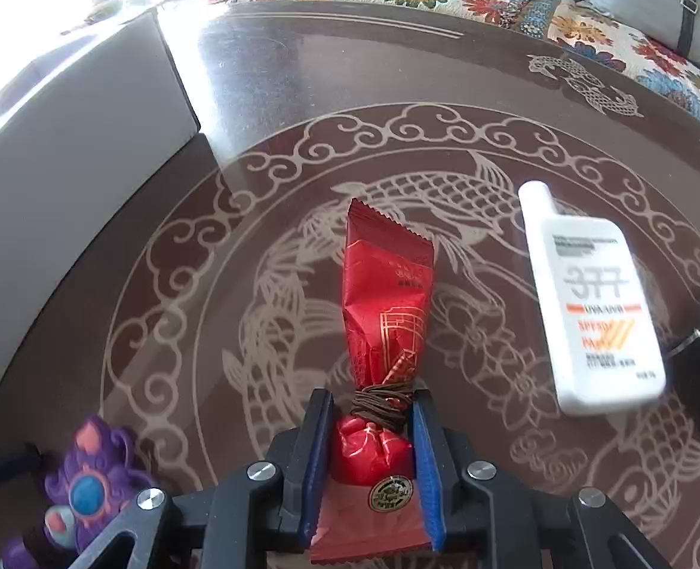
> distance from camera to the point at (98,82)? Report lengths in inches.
~5.7in
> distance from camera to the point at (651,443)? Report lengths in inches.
~4.0in
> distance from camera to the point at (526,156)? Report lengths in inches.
~7.4in
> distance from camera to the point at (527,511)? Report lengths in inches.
~2.2in
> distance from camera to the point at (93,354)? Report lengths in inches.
~5.9in
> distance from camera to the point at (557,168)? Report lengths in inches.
~7.2in
